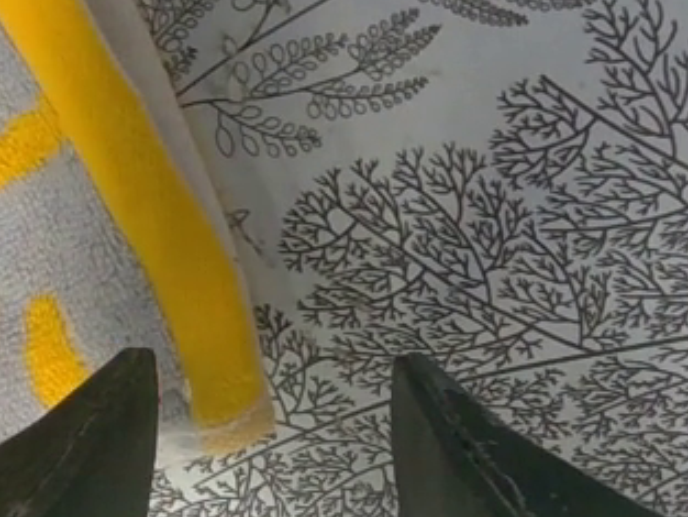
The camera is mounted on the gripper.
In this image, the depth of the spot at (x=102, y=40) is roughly 13.1 cm.
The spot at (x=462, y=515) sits 9.0 cm from the camera.
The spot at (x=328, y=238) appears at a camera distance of 15.2 cm.
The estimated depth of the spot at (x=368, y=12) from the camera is 13.7 cm.
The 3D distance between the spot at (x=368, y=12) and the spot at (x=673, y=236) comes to 5.5 cm.
